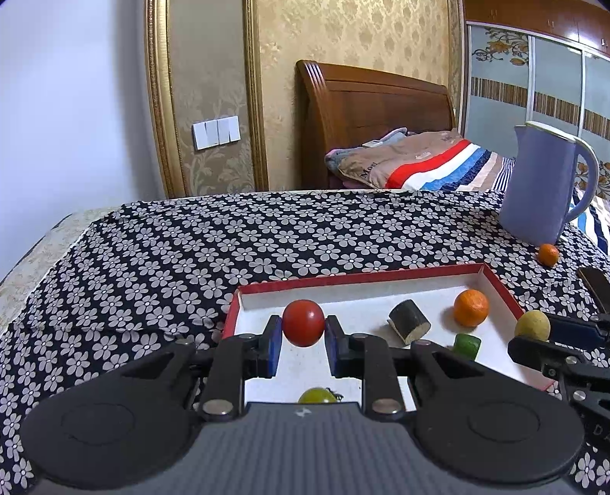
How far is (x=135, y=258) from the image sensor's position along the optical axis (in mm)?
419

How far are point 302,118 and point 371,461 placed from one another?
1.303 m

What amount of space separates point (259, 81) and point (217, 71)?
0.562 feet

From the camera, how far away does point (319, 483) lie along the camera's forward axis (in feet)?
0.126

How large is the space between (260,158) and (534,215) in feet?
3.053

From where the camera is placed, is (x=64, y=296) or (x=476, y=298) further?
(x=64, y=296)

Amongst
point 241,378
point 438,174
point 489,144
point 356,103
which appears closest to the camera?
point 241,378

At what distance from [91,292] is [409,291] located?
17.75 inches

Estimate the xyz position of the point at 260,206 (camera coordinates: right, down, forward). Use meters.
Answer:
(-0.087, -0.081, 0.564)

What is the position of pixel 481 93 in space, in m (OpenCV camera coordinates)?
(2.119, -1.863, 2.613)

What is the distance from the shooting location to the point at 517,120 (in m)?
2.402

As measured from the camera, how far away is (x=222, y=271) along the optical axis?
0.389 metres

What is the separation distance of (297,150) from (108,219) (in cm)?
89.6

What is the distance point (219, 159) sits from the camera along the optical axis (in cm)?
94.7

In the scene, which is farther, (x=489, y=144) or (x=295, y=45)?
(x=489, y=144)

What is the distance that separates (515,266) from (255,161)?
93.7 cm

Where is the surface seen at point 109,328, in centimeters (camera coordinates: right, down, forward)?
(-24.1, 9.8, 28.6)

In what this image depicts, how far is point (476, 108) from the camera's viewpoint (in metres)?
2.740

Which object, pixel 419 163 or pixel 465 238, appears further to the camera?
pixel 419 163

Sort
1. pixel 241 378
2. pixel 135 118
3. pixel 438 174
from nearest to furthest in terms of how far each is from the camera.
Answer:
1. pixel 241 378
2. pixel 135 118
3. pixel 438 174

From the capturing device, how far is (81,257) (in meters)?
0.425

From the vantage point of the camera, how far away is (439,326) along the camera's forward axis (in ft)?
0.950

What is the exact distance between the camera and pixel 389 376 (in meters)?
0.074
